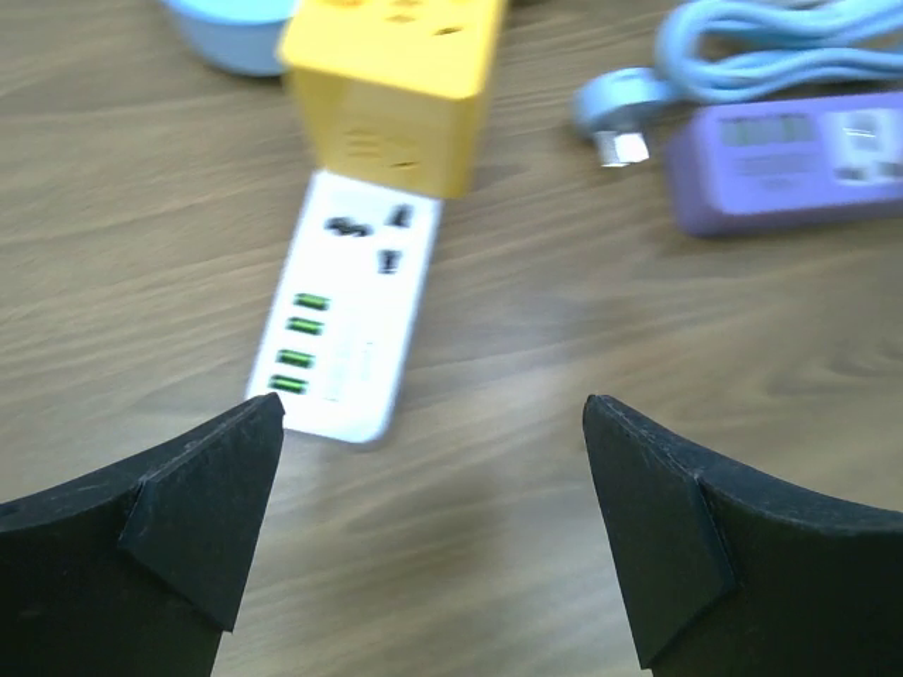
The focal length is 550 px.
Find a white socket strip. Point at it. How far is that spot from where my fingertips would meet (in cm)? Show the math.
Where the fingertips would meet: at (433, 406), depth ≈ 14.9 cm
White socket strip: at (343, 313), depth ≈ 20.0 cm
Forward = object depth − fingertip depth = 20.0 − 14.9 = 5.1 cm
Right of the fingertips ≈ -3.5 cm
Down from the fingertips ≈ -2.8 cm
Total distance = √(forward² + right² + down²) = √(5.1² + (-3.5)² + (-2.8)²) = 6.8 cm
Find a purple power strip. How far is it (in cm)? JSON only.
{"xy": [769, 165], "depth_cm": 23.3}
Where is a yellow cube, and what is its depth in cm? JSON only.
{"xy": [387, 78], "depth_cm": 15.6}
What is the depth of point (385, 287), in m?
0.20
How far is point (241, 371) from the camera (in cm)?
22.1
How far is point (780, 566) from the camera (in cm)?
6.2
